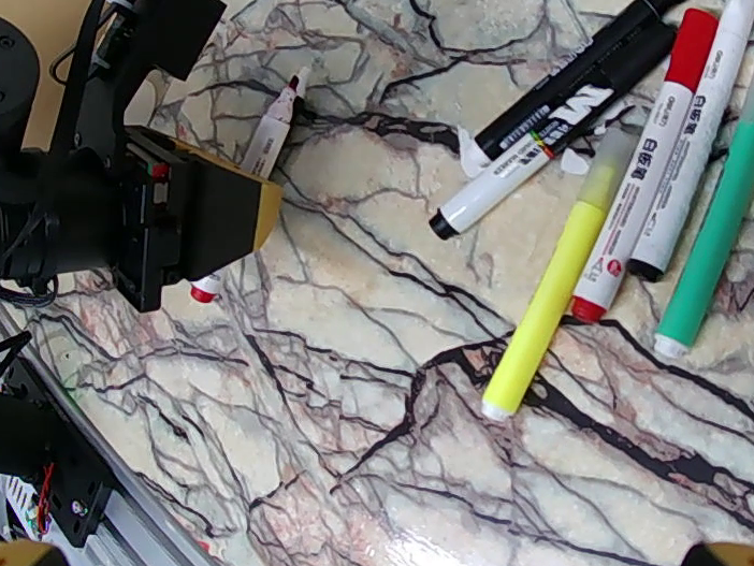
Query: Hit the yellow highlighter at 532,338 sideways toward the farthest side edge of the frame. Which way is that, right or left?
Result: left
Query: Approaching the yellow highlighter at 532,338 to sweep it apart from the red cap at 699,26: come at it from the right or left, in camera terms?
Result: right
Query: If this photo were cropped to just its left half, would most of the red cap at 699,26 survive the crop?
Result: no
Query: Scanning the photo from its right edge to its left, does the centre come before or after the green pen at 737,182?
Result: after
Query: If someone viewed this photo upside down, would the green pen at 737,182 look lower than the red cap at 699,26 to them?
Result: no
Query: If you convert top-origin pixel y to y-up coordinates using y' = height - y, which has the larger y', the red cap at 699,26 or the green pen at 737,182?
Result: the red cap
